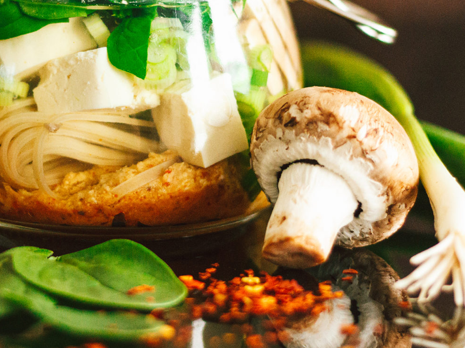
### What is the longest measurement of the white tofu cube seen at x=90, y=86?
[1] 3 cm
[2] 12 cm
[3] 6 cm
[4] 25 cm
1

